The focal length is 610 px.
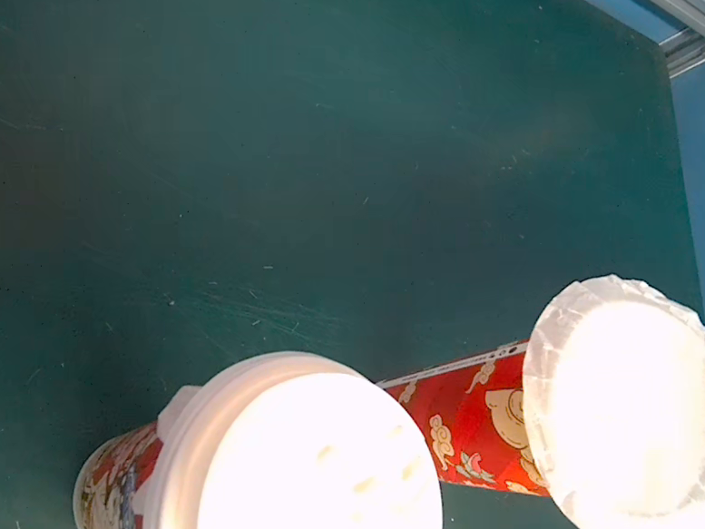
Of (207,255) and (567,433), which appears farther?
(207,255)

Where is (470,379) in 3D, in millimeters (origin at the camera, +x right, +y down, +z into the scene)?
(60, 57, 310)

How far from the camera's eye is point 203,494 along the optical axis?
14.7 centimetres

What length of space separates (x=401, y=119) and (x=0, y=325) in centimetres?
29.9

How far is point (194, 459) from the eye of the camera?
0.498 ft

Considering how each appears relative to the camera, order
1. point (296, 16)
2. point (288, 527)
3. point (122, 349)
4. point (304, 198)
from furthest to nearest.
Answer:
point (296, 16) > point (304, 198) > point (122, 349) > point (288, 527)

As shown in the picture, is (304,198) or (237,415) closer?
(237,415)

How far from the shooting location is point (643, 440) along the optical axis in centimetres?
26.5

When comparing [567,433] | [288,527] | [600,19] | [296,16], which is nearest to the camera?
[288,527]

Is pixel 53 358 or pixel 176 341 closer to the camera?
pixel 53 358

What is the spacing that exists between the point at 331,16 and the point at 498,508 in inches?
13.98

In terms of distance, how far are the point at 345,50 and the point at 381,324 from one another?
18.4 cm

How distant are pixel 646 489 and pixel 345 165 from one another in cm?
25.9

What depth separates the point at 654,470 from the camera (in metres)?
0.26

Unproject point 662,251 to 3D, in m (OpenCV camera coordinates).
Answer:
(0.331, -0.009, 0.659)

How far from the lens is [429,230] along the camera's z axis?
0.46 meters

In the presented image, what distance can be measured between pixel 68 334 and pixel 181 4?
7.70 inches

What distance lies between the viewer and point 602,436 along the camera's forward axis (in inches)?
10.12

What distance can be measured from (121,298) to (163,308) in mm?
23

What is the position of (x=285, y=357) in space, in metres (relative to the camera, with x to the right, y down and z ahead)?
(-0.020, 0.026, 0.175)

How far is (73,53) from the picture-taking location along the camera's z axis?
328mm

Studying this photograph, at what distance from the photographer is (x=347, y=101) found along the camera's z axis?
0.43m

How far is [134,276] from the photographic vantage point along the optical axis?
321 mm
